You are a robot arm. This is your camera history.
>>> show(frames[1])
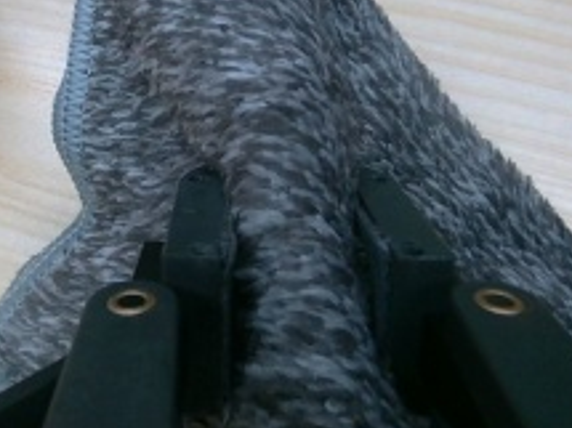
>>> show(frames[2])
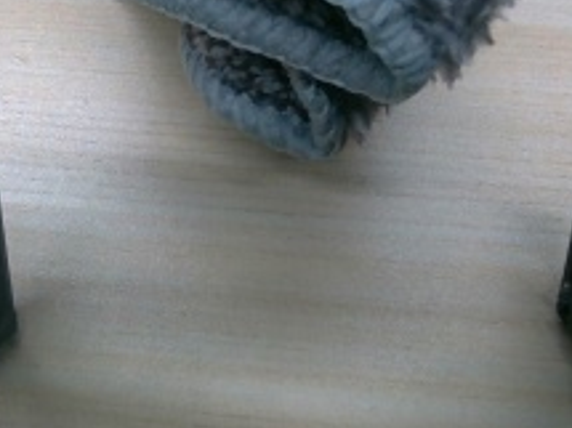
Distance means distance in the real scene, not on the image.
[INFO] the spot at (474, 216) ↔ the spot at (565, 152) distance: 2.5 cm
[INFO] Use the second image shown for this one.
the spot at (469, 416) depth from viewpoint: 9.7 cm
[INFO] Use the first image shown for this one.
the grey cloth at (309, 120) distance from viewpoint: 9.5 cm
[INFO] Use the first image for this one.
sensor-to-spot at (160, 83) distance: 10.7 cm
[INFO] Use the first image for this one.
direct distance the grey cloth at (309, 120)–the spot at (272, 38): 1.8 cm
